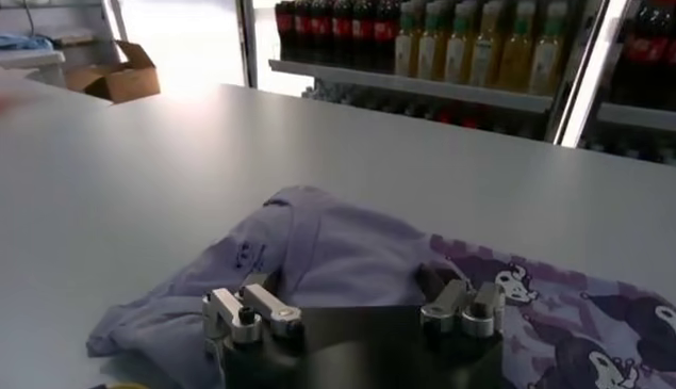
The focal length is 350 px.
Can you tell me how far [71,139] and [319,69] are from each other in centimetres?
81.0

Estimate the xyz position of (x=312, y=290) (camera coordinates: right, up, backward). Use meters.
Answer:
(-0.018, -0.068, -0.248)

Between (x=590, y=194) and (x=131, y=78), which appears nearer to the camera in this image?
(x=590, y=194)

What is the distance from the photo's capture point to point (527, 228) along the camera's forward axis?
29.7cm

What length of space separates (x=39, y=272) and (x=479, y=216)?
0.351 meters

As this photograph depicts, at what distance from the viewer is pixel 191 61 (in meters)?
2.359

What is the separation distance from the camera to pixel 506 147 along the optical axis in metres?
0.431

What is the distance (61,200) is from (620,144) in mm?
1240

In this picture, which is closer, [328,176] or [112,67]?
[328,176]

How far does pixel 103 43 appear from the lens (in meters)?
2.666

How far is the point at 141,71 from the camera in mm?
2387

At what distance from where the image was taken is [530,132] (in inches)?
42.33

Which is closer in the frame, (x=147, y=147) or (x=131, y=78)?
(x=147, y=147)

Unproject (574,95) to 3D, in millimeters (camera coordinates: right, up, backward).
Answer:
(510, 213, -752)

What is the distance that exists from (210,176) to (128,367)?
0.217 metres

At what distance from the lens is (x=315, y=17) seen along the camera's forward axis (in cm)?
109.7

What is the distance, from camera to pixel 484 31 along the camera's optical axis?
0.896 m
